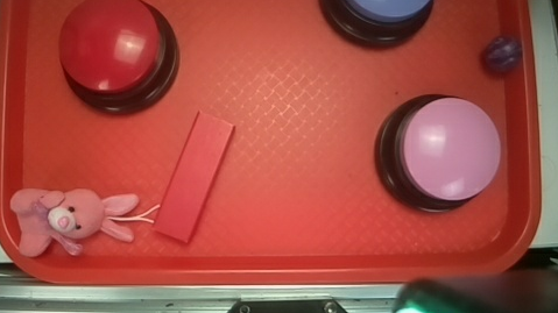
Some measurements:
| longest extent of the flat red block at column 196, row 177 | 9.1 centimetres. |
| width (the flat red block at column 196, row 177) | 2.8 centimetres. |
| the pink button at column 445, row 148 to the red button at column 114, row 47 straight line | 23.3 centimetres. |
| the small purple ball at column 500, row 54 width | 2.8 centimetres. |
